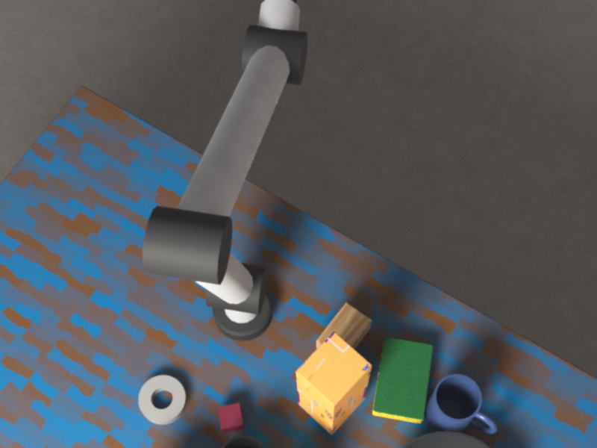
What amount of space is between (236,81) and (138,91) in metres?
0.286

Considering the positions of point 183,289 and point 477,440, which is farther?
point 183,289

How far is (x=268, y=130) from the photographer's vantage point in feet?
8.564

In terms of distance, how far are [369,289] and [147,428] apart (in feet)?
1.300

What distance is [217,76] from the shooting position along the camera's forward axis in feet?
8.803

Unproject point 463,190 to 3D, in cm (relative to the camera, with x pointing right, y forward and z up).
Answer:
(45.0, 252.5, 9.1)

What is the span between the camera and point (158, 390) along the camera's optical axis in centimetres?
137.0

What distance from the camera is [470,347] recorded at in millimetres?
1397

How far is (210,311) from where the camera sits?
4.681 feet

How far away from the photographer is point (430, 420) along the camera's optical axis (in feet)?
4.404

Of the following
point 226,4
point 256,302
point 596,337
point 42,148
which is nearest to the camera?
point 256,302

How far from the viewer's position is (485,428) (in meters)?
1.313

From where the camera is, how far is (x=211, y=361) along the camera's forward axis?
1.396 meters

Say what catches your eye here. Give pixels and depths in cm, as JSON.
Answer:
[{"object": "mug", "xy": [457, 405], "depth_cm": 135.9}, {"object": "sponge", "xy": [403, 380], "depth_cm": 134.7}]

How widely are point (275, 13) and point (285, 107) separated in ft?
4.746

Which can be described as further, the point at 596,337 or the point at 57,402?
the point at 596,337

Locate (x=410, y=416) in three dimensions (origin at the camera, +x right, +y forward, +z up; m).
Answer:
(0.160, 1.326, -0.276)

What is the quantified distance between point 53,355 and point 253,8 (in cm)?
162.9
